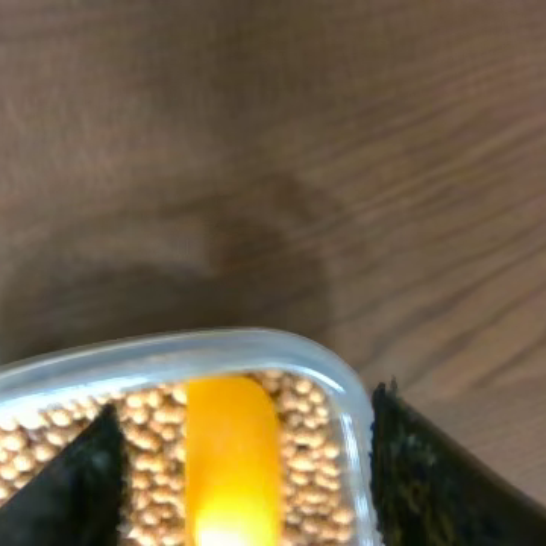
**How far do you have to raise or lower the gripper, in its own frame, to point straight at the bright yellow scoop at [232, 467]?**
4.9 centimetres down

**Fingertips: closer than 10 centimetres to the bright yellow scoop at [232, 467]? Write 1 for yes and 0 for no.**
1

